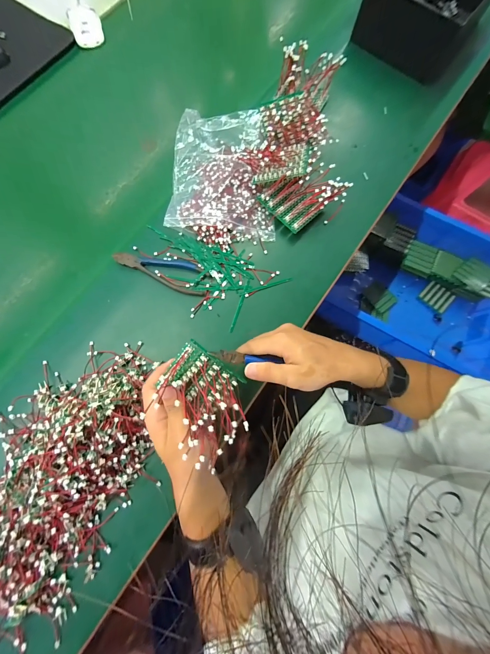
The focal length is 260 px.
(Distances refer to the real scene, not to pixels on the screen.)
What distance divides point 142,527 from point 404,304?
84.9cm

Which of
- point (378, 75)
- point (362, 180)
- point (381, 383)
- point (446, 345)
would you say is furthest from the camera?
point (446, 345)

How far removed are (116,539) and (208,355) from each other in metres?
0.271

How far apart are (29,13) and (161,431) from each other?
2.891ft

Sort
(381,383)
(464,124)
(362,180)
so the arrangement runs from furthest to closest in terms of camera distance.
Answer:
1. (464,124)
2. (362,180)
3. (381,383)

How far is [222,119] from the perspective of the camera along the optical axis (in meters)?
0.476

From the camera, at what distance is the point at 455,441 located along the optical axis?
283 millimetres

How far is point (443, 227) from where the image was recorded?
2.434 ft

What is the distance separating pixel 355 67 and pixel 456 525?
726 millimetres

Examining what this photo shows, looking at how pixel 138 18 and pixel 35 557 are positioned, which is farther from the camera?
pixel 138 18

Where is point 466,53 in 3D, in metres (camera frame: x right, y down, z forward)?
(0.458, -0.564, 0.535)

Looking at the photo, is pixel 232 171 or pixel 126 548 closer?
pixel 126 548

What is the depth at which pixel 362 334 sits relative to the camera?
0.744 metres

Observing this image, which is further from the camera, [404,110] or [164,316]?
[404,110]

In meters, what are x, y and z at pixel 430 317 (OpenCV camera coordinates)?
(0.571, -0.030, 0.800)

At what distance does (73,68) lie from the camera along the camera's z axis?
1.761ft

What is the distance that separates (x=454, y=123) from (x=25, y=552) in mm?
1896

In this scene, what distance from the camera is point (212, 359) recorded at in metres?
0.293

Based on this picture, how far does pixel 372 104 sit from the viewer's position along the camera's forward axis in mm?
494

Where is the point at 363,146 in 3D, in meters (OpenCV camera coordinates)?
(0.217, -0.331, 0.475)

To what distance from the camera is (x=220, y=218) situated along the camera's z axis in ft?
1.304

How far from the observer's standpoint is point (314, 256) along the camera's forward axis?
16.68 inches

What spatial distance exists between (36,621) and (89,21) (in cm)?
99.9
